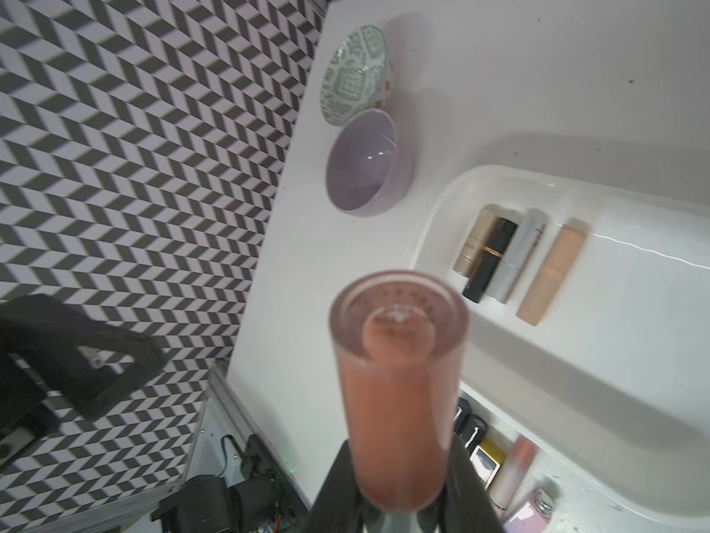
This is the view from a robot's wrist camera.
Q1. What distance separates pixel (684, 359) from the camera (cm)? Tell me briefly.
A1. Roughly 18.4 cm.

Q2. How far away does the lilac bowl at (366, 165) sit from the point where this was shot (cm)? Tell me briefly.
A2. Its depth is about 40.6 cm.

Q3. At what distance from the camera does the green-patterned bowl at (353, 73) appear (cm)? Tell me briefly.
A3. Around 42.8 cm.

